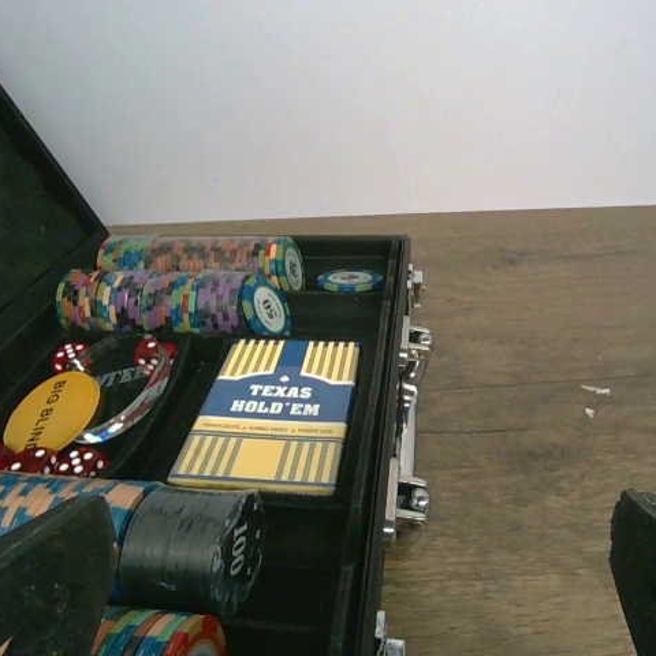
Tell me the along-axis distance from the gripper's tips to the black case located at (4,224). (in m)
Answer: 0.232m.
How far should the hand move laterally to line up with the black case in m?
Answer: Left by 0.205m.
